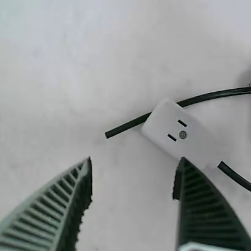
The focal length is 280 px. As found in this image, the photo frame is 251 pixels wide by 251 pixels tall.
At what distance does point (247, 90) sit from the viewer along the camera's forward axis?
19.8cm

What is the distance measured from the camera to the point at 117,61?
0.196 metres

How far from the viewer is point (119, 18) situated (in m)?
0.200

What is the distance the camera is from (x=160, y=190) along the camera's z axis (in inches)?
7.30

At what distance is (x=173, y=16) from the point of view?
0.659 feet

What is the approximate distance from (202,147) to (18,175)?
4.67 inches

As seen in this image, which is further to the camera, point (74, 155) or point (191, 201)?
point (74, 155)

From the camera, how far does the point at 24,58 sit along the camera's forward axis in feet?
0.626

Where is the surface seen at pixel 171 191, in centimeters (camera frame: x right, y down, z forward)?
(2.9, 4.3, 18.6)

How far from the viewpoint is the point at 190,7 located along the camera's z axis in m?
0.202

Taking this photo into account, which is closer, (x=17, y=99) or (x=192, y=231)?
(x=192, y=231)

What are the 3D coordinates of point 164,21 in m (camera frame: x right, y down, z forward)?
(0.028, -0.075, 0.201)

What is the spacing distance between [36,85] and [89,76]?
0.038 metres

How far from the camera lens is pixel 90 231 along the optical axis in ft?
0.584

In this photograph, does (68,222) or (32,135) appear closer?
(68,222)

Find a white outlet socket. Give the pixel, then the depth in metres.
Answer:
(178, 132), 0.175 metres

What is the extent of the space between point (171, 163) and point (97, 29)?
108mm

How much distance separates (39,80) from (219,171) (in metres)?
0.136
